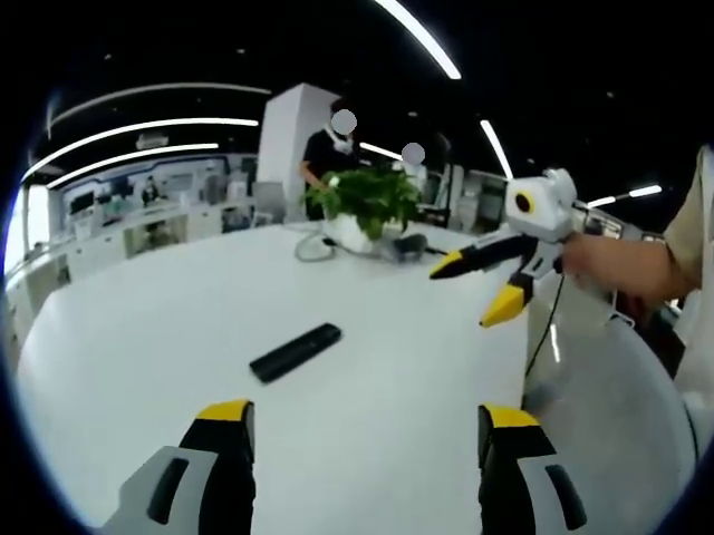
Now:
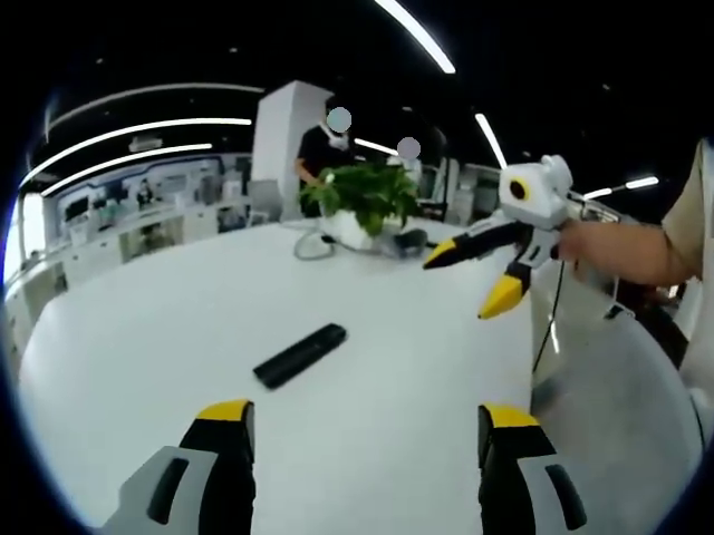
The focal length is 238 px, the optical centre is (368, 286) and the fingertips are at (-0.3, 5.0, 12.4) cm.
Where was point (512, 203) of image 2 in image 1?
[518, 216]
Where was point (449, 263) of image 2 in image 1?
[455, 274]
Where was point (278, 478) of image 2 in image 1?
[276, 476]
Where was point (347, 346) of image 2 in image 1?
[343, 345]
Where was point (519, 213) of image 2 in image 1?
[524, 226]
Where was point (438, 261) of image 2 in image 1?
[445, 272]
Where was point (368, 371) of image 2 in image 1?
[362, 370]
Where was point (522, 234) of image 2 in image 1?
[528, 248]
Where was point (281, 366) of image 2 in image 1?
[277, 361]
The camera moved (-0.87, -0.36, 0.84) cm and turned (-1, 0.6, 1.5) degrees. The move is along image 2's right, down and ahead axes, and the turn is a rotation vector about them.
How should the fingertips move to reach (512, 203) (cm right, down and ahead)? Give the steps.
In image 1: (518, 216)
Lens distortion: too large to triangulate
Estimated depth ≈ 22.6 cm
Right of the camera ≈ 16.6 cm
Down from the camera ≈ -9.6 cm
Offset = (right, down, depth) - fingertips = (16.6, -9.6, 22.6) - (-0.3, 5.0, 12.4) = (16.9, -14.6, 10.2) cm
Is that point where the fingertips would close? no
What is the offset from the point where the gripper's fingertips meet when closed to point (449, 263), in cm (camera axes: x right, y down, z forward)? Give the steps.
In image 1: (455, 274)
Lens distortion: small
Corrected for the turn = (455, 274) rotated by (1, -0.6, -1.5) degrees = (452, 268)
Disparity in y = 268 - 263 = 5 px, too small to triangulate
Estimated depth ≈ 27.8 cm
Right of the camera ≈ 9.8 cm
Down from the camera ≈ -2.8 cm
Offset = (right, down, depth) - fingertips = (9.8, -2.8, 27.8) - (-0.3, 5.0, 12.4) = (10.1, -7.8, 15.4) cm
Is that point where the fingertips would close? no
